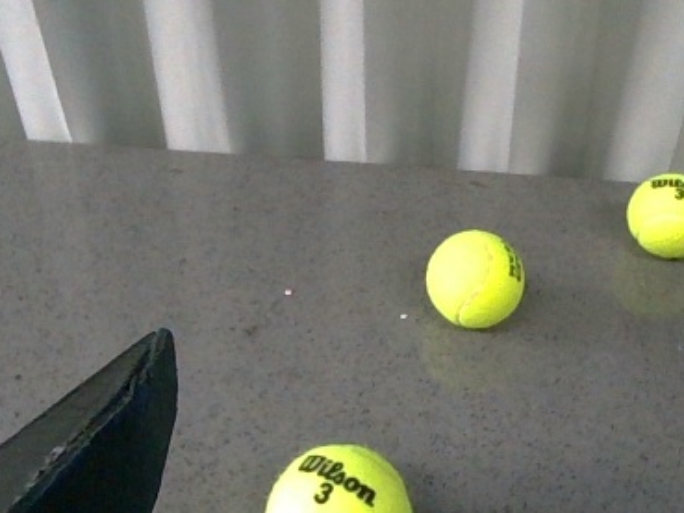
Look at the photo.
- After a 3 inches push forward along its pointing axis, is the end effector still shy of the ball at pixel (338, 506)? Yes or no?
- yes
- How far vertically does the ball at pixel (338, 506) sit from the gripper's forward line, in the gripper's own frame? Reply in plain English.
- Around 8.1 inches down, I think.
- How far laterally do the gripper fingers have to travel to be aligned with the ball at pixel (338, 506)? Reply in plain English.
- Should be 1.5 inches left.
